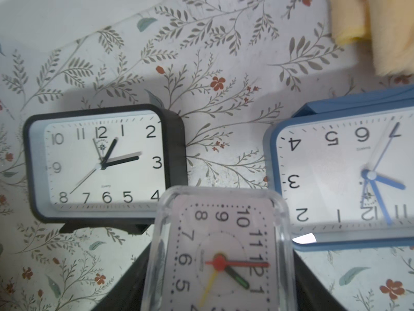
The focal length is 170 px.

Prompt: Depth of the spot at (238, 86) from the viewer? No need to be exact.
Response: 7in

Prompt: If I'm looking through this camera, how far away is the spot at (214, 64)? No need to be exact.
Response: 7in

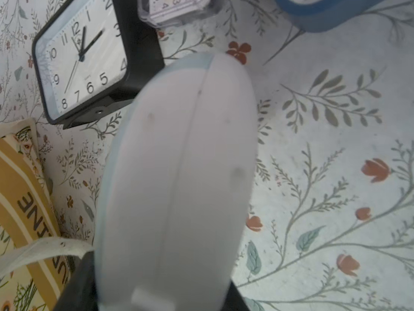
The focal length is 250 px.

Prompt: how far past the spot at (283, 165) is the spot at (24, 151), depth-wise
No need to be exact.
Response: 5in

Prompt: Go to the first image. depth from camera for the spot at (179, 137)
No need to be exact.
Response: 7in

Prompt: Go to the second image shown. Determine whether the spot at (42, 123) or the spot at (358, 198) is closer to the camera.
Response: the spot at (358, 198)

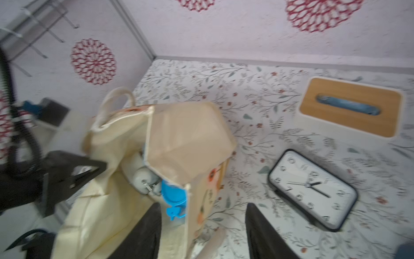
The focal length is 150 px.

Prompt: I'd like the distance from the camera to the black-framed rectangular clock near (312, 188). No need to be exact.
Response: 13in

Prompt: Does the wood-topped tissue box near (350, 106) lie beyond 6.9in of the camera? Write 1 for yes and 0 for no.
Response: 1

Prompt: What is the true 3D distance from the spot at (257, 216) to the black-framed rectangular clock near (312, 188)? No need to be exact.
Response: 13in

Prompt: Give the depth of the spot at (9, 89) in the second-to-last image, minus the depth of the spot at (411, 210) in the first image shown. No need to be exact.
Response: 9in

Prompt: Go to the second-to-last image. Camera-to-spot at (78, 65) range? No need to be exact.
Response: 9in

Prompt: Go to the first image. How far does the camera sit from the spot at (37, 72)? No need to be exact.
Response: 9in

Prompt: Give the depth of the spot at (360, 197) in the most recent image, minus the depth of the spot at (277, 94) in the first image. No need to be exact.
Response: 6in

